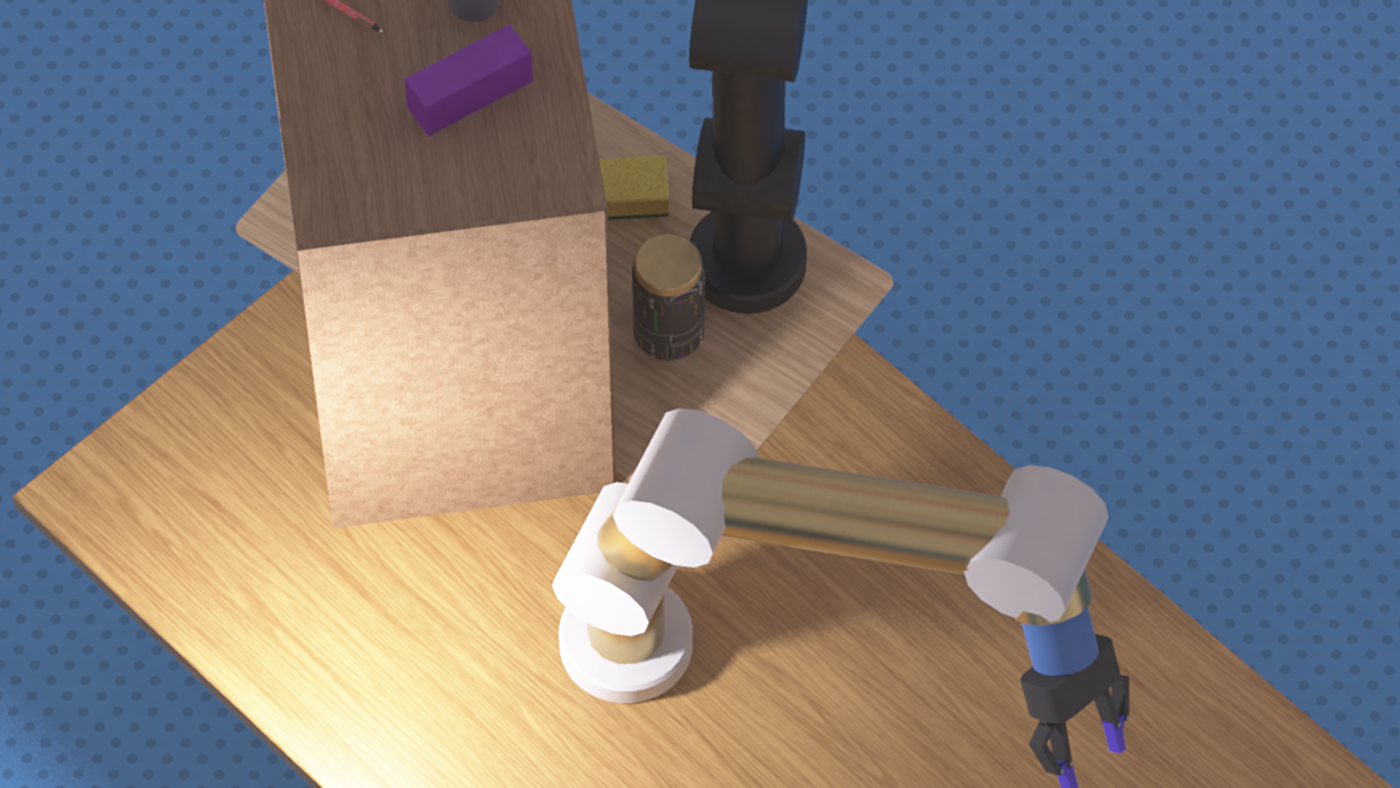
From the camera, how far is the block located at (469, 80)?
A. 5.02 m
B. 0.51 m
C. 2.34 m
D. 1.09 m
A
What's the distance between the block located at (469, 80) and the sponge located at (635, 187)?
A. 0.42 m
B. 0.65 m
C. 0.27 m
B
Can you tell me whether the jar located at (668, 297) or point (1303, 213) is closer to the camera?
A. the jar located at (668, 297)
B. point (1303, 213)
A
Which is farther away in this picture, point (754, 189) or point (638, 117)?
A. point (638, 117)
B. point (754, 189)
A
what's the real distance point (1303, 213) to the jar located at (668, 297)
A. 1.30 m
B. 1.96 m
A
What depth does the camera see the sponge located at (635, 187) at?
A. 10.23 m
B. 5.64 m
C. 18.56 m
B
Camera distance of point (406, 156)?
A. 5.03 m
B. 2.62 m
A
